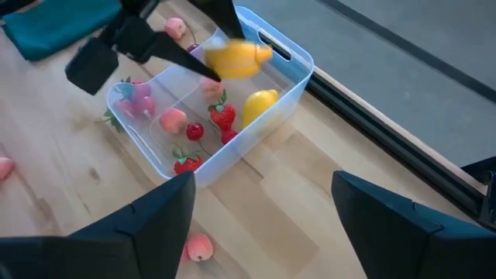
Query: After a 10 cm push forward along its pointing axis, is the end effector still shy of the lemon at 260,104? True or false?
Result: True.
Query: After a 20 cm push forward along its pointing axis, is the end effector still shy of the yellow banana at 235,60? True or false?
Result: False.
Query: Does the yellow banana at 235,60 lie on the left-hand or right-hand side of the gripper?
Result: left
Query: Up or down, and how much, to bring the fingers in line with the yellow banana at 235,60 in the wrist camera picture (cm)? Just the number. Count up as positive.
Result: 4.3
